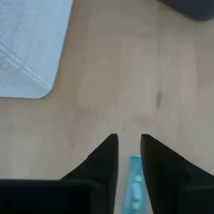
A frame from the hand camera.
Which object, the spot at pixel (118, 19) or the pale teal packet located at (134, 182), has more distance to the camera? the spot at pixel (118, 19)
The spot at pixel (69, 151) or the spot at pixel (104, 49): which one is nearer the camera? the spot at pixel (69, 151)
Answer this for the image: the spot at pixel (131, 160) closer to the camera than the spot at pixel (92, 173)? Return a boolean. false
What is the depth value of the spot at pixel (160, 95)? approx. 22 cm
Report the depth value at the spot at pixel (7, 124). approx. 24 cm
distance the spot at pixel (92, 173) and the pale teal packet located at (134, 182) approx. 15 cm
